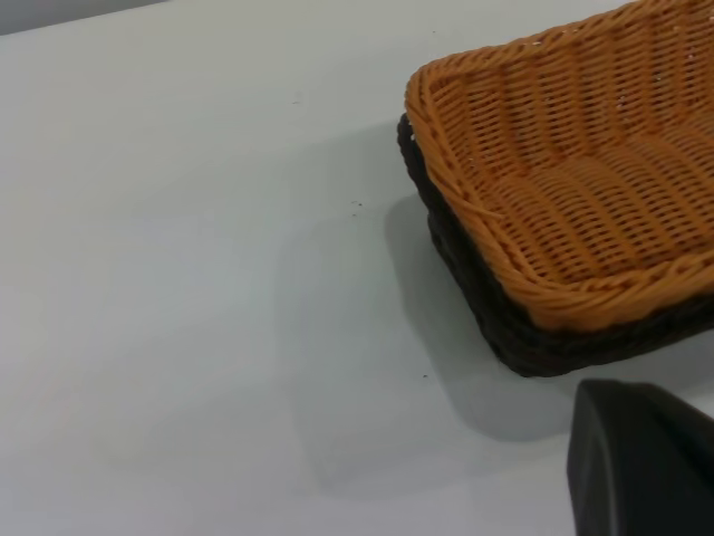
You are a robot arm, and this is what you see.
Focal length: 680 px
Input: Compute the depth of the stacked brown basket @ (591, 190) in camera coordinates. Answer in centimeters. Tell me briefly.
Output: From the lens, the stacked brown basket @ (591, 190) is about 45 cm away.
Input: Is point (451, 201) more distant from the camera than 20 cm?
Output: yes
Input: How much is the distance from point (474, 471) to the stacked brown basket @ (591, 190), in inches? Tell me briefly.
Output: Measured in 3D, the distance from point (474, 471) to the stacked brown basket @ (591, 190) is 8 in.
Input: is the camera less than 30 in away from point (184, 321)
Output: yes
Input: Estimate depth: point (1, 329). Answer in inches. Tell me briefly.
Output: Measured from the camera, point (1, 329) is 18 in away.
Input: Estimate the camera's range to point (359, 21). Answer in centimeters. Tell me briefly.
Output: The z-distance from the camera to point (359, 21) is 64 cm.
